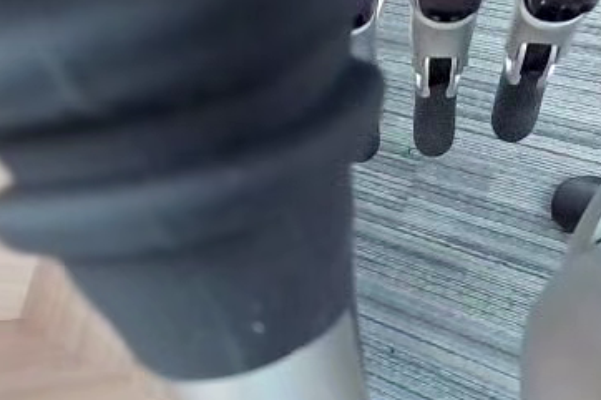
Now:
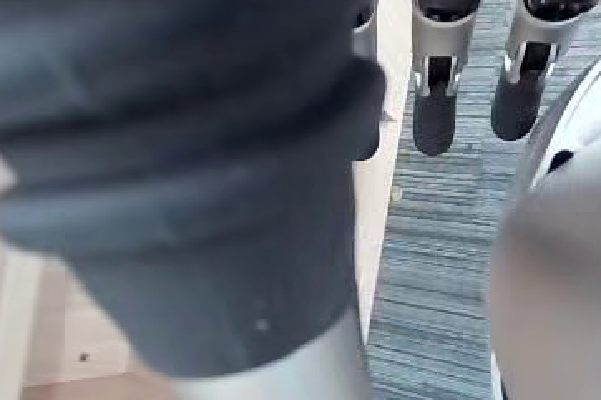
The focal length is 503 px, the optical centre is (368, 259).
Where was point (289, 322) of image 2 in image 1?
on the gripper
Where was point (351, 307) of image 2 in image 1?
on the gripper
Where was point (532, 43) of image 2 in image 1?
on the gripper
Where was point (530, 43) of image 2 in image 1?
on the gripper
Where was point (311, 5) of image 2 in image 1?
on the gripper
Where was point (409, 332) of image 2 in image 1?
hidden
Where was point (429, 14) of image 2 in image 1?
on the gripper
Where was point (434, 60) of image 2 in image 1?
on the gripper
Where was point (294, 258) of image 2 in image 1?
on the gripper
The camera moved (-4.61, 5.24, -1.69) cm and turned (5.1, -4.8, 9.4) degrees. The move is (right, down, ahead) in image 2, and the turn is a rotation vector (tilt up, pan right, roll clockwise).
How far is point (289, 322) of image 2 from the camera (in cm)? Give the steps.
Match in image 1: it moves with the camera, so can't triangulate
Depth ≈ 6.3 cm
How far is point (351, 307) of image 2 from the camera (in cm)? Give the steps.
Match in image 1: it moves with the camera, so can't triangulate
Depth ≈ 7.1 cm
